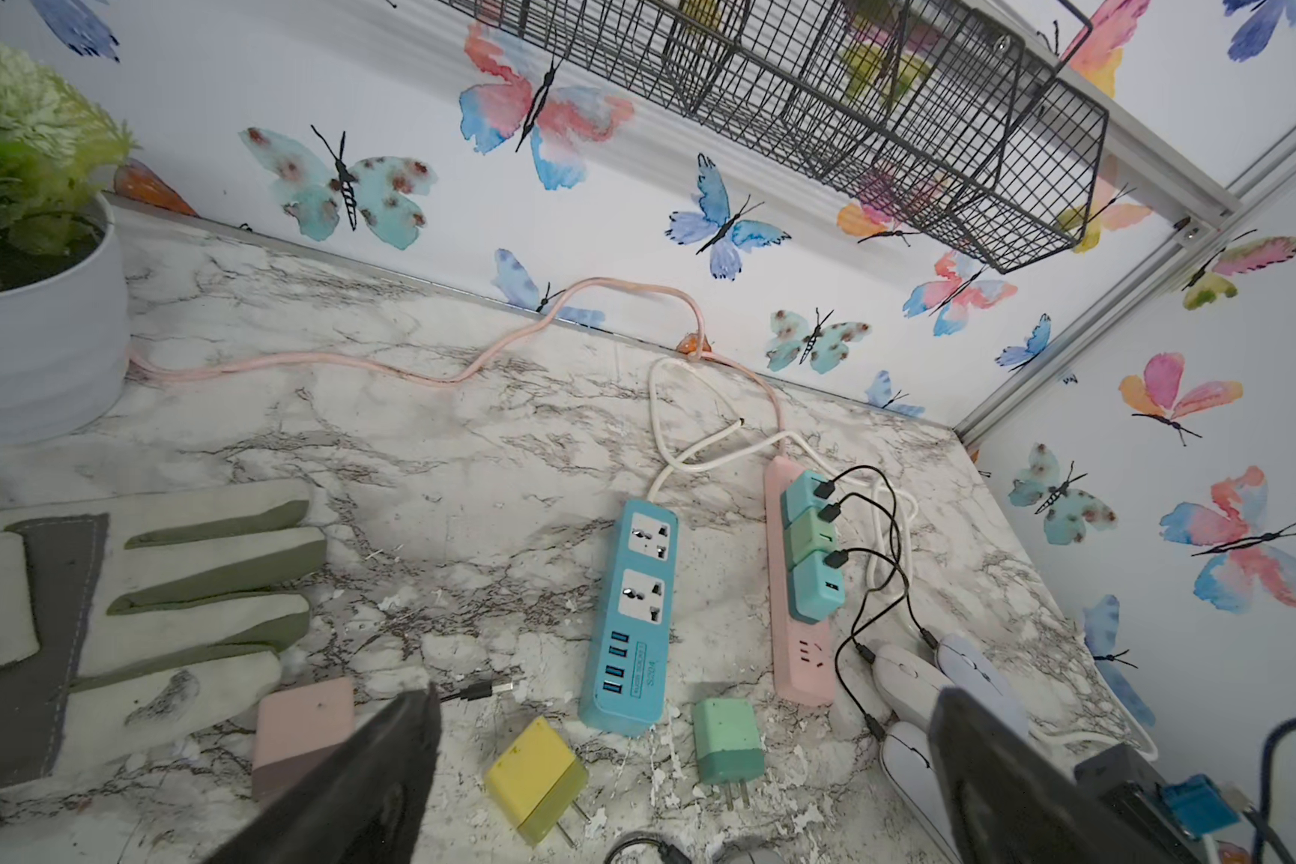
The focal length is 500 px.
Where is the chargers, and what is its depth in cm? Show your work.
Location: (535, 779)
Endpoints: (505, 751), (565, 808)
Size in the image = √((565 - 505)² + (808 - 751)²) = 83 px
True size ≈ 4.5 cm
Depth = focal length × true size / size in the image = 500 × 4.5 / 83 = 27.1 cm
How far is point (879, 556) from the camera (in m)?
0.54
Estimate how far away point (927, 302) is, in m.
0.68
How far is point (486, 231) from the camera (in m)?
0.52
